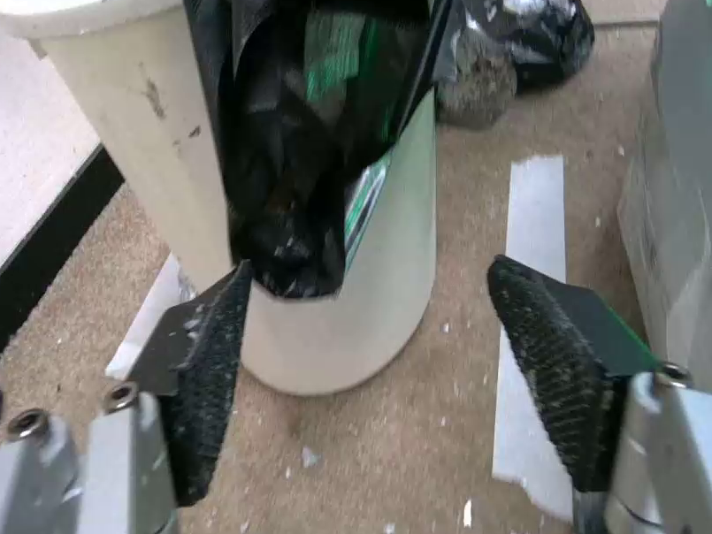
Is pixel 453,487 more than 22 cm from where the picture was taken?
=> Yes
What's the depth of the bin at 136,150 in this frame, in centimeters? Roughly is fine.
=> Around 21 cm
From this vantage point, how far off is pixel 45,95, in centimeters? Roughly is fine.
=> Around 50 cm
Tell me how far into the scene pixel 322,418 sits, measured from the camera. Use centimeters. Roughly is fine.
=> Around 35 cm
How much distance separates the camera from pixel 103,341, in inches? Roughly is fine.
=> Around 18 in
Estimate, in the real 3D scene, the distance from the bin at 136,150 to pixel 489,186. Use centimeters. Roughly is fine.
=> Around 34 cm
